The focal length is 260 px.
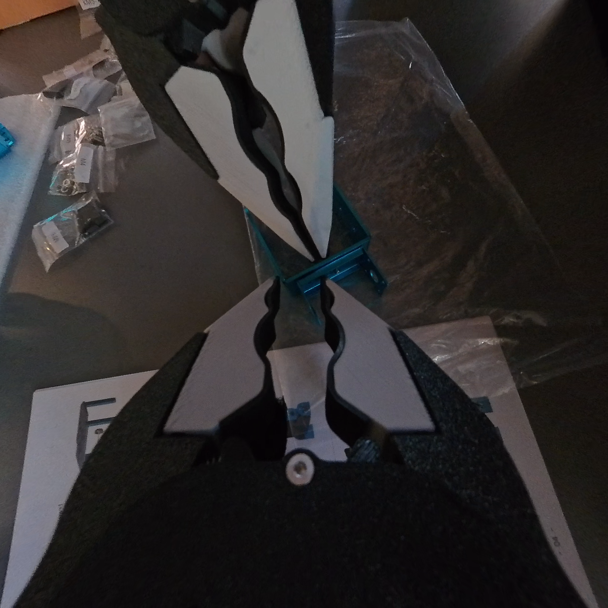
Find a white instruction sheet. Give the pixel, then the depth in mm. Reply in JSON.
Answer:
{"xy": [59, 460], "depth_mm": 152}

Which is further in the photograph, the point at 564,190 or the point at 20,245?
the point at 20,245

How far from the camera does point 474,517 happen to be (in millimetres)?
45

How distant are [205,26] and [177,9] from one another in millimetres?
15

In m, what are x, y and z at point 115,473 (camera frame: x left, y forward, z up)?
(0.040, 0.054, -0.036)

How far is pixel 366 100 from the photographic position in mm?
201

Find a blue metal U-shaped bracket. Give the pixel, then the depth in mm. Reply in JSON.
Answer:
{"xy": [348, 260], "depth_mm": 145}

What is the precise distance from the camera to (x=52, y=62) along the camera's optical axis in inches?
10.33

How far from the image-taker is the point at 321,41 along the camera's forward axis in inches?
3.65

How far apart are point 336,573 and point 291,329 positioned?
0.402 feet

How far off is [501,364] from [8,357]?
12.32 inches

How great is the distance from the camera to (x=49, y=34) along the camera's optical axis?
27.7 centimetres

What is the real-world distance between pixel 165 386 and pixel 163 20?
0.133 meters

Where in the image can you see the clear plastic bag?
[427, 158]

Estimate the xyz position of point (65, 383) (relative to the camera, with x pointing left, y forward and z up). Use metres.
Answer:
(0.155, 0.166, -0.052)

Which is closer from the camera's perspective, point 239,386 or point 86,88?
point 239,386

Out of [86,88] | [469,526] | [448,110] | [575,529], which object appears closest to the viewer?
[469,526]

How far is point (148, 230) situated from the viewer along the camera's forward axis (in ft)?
0.630

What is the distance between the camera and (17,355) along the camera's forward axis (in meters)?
0.175

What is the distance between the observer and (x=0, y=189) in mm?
214
